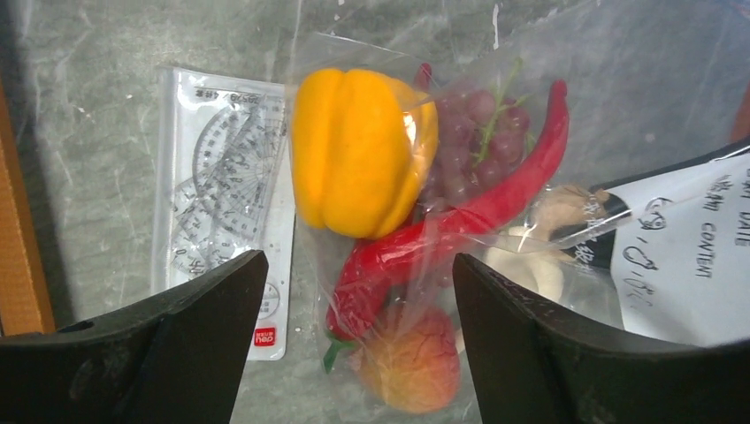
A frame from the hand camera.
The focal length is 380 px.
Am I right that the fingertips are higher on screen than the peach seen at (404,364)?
yes
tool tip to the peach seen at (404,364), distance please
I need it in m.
0.085 metres
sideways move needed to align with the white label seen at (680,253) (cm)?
15.0 centimetres to the right
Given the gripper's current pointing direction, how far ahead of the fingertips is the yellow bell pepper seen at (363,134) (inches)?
2.1 inches
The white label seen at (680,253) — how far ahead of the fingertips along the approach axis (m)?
0.019 metres
